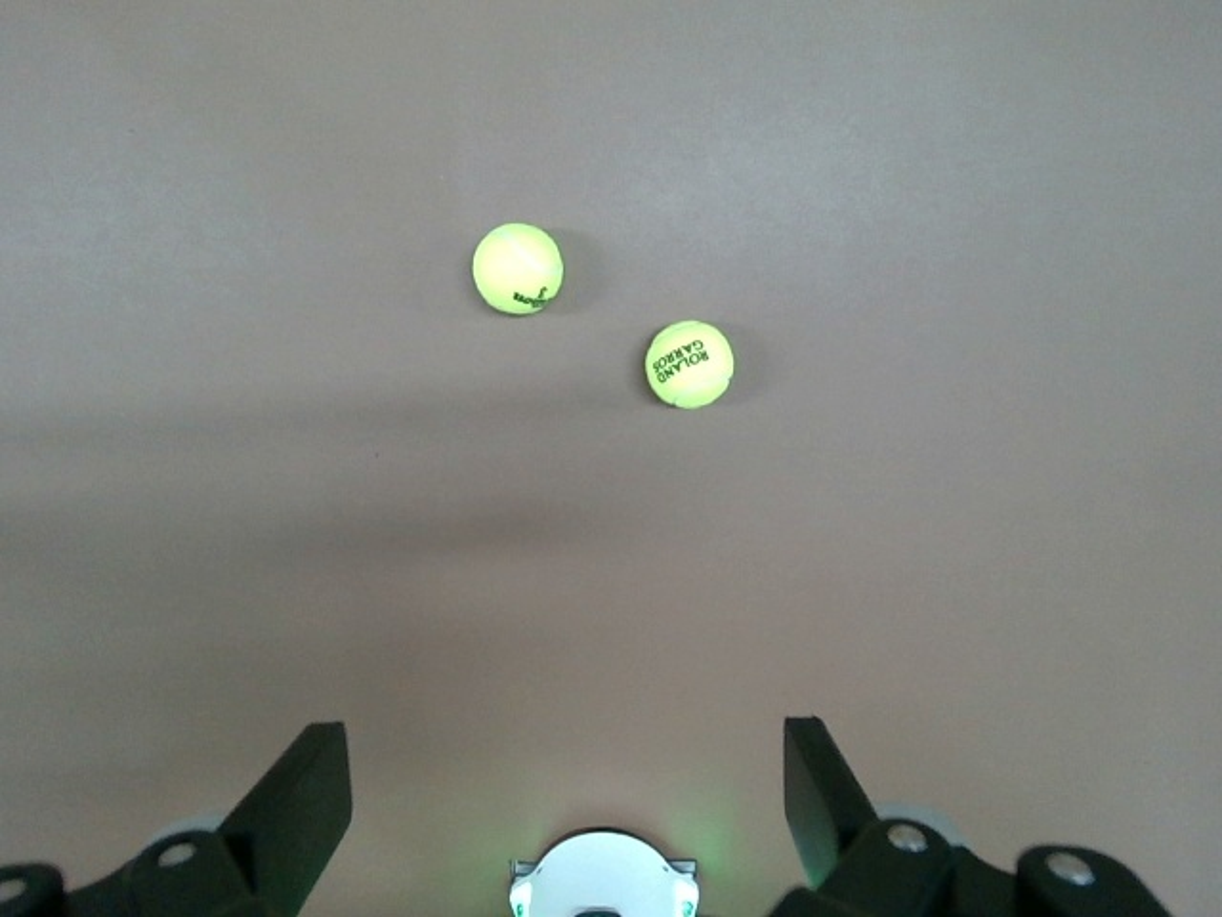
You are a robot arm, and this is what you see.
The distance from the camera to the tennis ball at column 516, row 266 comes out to 21.3 in.
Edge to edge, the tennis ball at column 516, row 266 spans 2.7 in.
